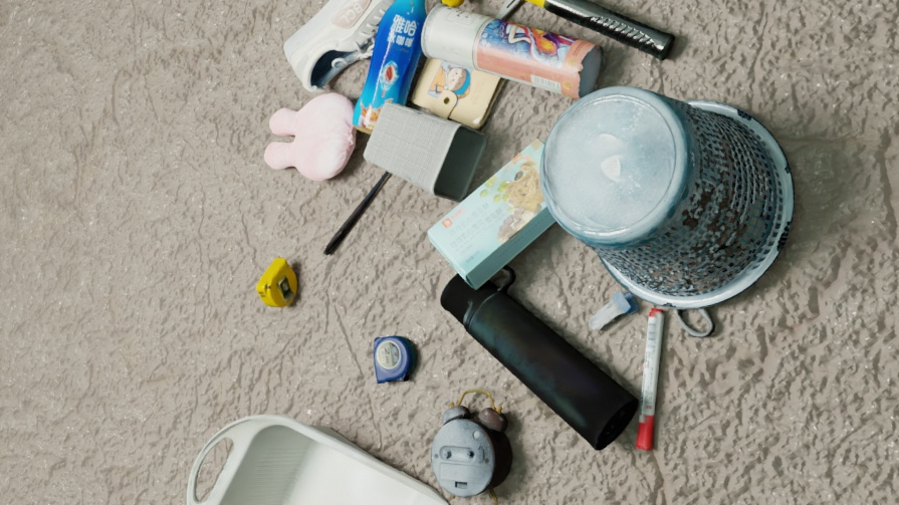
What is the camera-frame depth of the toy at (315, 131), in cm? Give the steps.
Edges: (266, 147), (354, 147)
Actual span across the view ≈ 12.1 cm
Span in the image = 354 - 266 = 88 px
Focal length ≈ 920 px
Depth = focal length * actual span / span in the image = 920 * 12.1 / 88 = 126.5 cm
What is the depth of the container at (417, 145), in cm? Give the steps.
Edges: (373, 130), (475, 171)
Actual span across the view ≈ 13.4 cm
Span in the image = sqrt((475 - 373)^2 + (171 - 130)^2) = 110 px
Depth = focal length * actual span / span in the image = 920 * 13.4 / 110 = 112.1 cm
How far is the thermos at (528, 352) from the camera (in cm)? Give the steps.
Edges: (453, 276), (623, 430)
Actual span across the view ≈ 25.2 cm
Span in the image = sqrt((623 - 453)^2 + (430 - 276)^2) = 229 px
Depth = focal length * actual span / span in the image = 920 * 25.2 / 229 = 101.2 cm
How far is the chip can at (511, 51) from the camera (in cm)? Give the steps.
Edges: (422, 29), (599, 75)
Actual span across the view ≈ 21.7 cm
Span in the image = sqrt((599 - 422)^2 + (75 - 29)^2) = 183 px
Depth = focal length * actual span / span in the image = 920 * 21.7 / 183 = 109.1 cm
